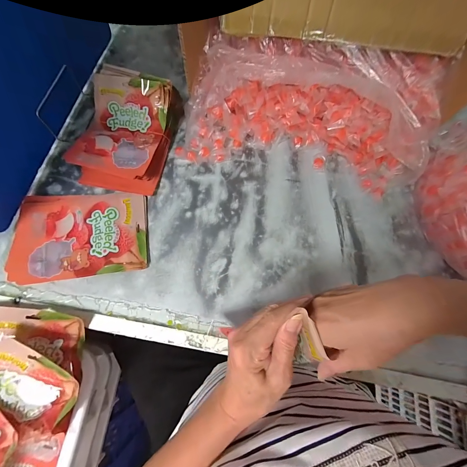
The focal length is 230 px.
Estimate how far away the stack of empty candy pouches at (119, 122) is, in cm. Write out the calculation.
Endpoints: (136, 71), (105, 188)
True size ~ 25.3 cm
Size in pixels = sqrt((136 - 105)**2 + (188 - 71)**2) = 121 px
Depth = focal length * true size / size in pixels = 230 * 25.3 / 121 = 48.1 cm
